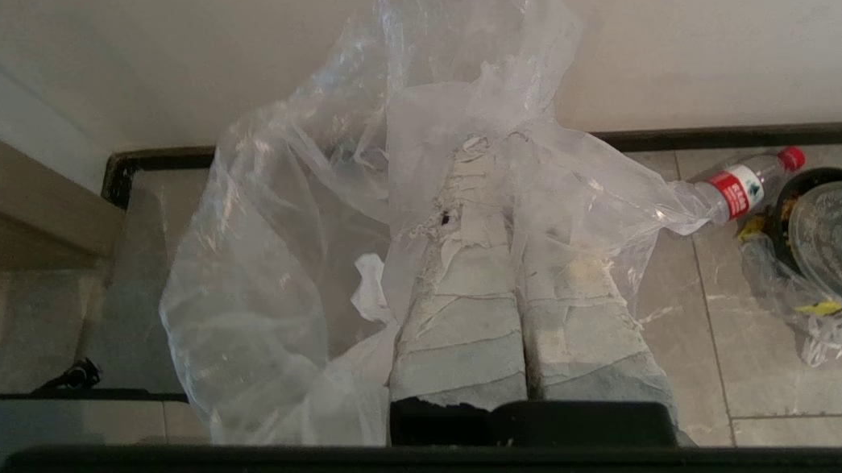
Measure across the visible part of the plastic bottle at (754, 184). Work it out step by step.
Real size ≈ 5.5 cm
Endpoints: (743, 161), (762, 199)
Size in pixels = √((762 − 743)² + (199 − 161)²) = 42 px
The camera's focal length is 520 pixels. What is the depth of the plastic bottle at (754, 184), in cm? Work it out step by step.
Depth = focal length × real size / size in pixels = 520 × 5.5 / 42 = 68.1 cm
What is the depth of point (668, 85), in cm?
63.3
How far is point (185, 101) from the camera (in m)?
0.634
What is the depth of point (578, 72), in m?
0.606
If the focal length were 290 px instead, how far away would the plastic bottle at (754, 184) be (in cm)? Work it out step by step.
Depth = focal length × real size / size in pixels = 290 × 5.5 / 42 = 38.0 cm
